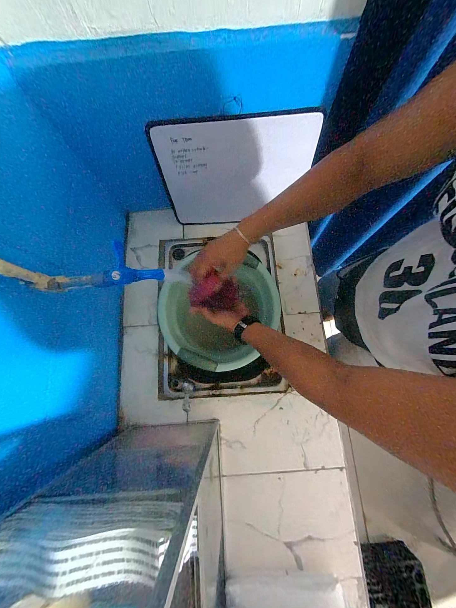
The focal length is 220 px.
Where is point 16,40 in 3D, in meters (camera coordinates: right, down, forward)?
(-0.335, -0.421, 0.358)

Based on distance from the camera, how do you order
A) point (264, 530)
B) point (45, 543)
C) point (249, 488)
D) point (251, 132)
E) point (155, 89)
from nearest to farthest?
point (45, 543), point (155, 89), point (251, 132), point (264, 530), point (249, 488)

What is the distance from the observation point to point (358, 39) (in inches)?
13.58

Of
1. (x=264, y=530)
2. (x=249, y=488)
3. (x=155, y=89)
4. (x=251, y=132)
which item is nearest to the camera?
(x=155, y=89)

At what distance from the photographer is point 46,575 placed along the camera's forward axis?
0.23 m

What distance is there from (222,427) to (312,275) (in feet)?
1.64

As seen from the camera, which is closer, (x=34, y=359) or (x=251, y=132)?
(x=34, y=359)

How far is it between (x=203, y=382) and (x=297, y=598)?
449mm

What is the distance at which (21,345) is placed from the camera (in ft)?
1.36

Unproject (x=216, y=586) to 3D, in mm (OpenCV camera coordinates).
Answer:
(-21, 551, 455)

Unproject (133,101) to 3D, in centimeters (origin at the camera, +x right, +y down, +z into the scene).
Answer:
(-18.5, -40.2, 43.7)

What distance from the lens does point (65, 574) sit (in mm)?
230

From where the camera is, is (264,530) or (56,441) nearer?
(56,441)

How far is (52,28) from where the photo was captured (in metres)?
0.34

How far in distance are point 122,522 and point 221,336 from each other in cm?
42.2

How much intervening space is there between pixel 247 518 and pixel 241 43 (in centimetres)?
97.7

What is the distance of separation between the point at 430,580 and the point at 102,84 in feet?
7.56

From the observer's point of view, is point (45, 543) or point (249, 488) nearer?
point (45, 543)

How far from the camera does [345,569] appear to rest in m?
0.51

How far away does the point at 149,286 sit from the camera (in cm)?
70.4

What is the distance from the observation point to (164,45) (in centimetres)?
35.5

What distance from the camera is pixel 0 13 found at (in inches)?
12.93

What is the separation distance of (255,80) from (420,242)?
413mm
